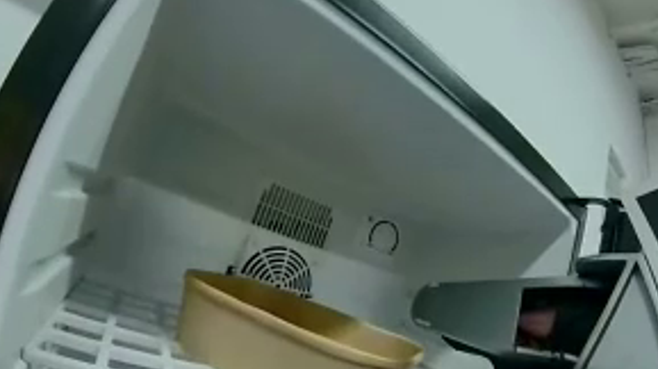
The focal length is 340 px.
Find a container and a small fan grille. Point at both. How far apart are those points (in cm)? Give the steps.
Container: pixel (260, 335), depth ≈ 17.9 cm
Small fan grille: pixel (274, 265), depth ≈ 34.1 cm
Gap across the image ≈ 3.9 cm
Depth gap = 34.1 - 17.9 = 16.2 cm
Total distance = √(gap across the image² + depth gap²) = √(3.9² + 16.2²) = 16.7 cm
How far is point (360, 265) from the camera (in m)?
0.416
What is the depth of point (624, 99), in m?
2.034
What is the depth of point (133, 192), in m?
0.270
